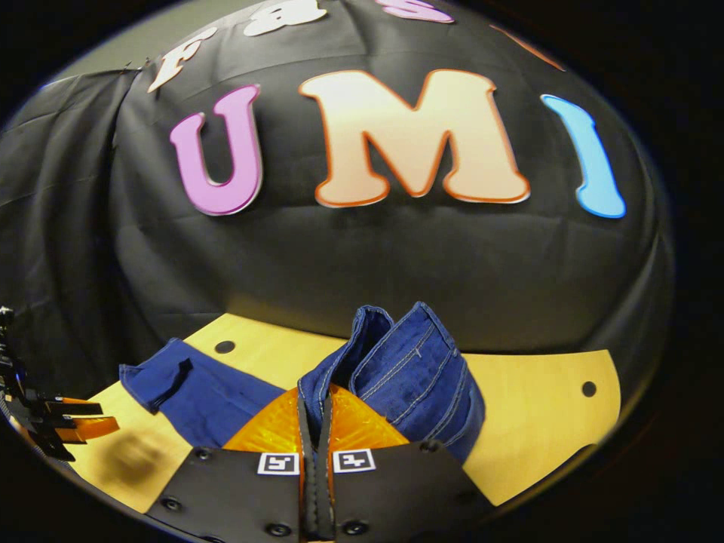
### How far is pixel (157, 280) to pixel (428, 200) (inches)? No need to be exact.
31 in.

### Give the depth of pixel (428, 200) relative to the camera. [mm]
372 mm.

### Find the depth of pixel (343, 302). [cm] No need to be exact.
49 cm.

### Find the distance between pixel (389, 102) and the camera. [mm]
303 mm.

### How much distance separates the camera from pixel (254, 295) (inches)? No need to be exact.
21 in.

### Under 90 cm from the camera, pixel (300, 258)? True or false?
True.

